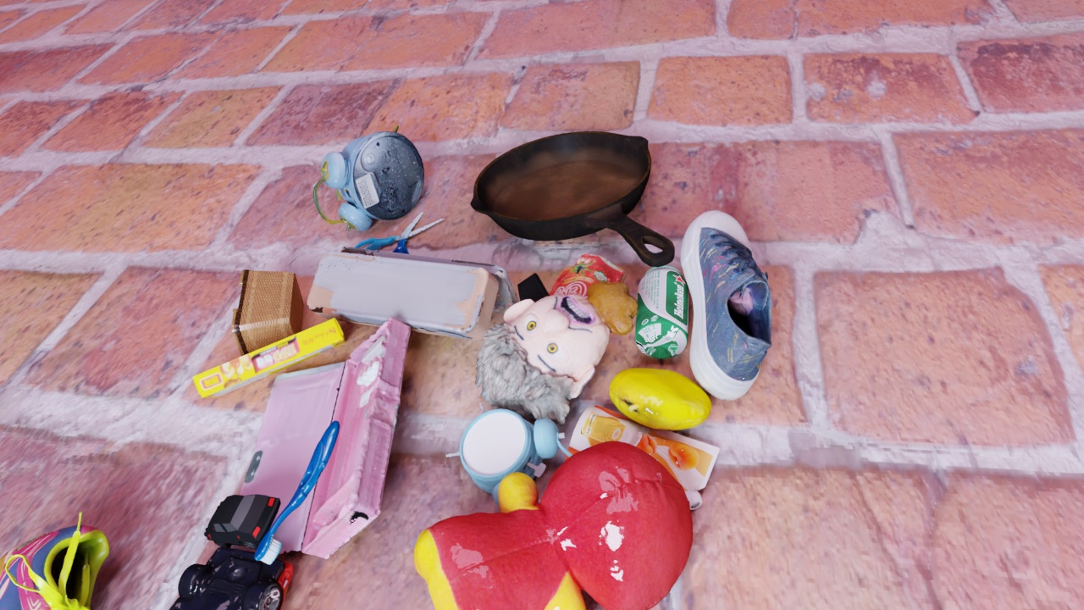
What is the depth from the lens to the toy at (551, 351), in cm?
73.8
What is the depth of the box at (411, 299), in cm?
85.1
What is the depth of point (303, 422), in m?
0.715
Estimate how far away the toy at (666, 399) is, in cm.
71.0
